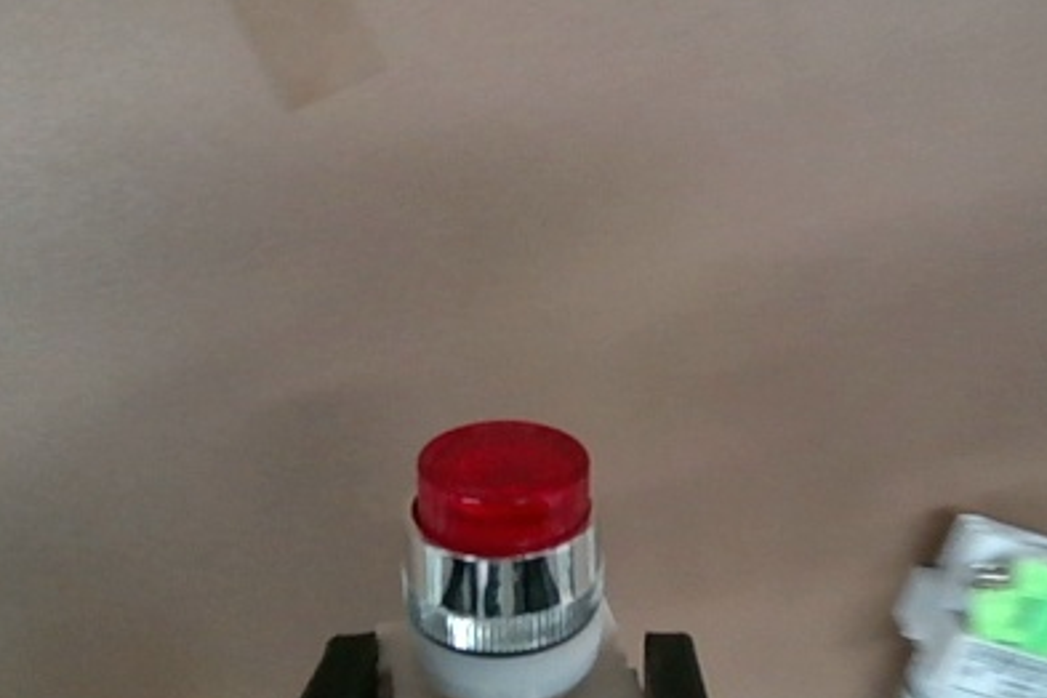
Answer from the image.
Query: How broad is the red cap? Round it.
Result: 1 inch, roughly.
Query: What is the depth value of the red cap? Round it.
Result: It's roughly 5 inches from the lens.
